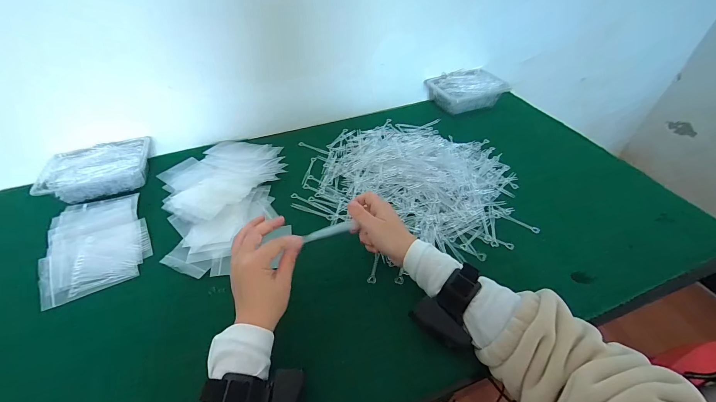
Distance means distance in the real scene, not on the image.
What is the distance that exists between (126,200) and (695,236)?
99.8 cm

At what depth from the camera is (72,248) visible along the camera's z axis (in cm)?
47.6

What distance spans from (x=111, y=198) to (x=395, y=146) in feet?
1.826

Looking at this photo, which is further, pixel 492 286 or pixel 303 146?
pixel 303 146

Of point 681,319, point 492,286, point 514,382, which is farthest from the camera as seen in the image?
point 681,319

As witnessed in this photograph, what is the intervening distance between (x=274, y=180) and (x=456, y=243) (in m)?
0.355

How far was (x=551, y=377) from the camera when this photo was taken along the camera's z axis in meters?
0.297

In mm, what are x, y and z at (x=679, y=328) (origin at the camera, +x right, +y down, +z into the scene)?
(1130, 449, 1081)

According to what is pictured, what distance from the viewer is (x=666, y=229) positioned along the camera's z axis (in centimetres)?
57.1

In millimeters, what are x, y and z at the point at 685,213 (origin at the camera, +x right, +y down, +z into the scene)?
(557, 22, 524)

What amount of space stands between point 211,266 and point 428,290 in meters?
0.323

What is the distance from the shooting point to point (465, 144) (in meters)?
0.651

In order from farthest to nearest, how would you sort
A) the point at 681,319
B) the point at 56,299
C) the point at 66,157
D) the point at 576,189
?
the point at 681,319
the point at 576,189
the point at 66,157
the point at 56,299

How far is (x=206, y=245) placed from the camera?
1.611 feet

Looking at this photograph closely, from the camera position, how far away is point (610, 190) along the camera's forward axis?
67.3 cm

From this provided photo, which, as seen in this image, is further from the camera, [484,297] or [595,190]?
[595,190]

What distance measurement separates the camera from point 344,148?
667 mm

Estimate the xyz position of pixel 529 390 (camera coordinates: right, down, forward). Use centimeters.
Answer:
(17.2, 19.0, 30.9)

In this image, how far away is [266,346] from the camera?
0.332m

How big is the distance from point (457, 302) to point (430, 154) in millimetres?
330

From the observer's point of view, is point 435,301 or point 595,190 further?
point 595,190

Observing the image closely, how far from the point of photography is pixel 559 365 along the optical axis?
296 millimetres

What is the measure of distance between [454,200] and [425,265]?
0.644 feet
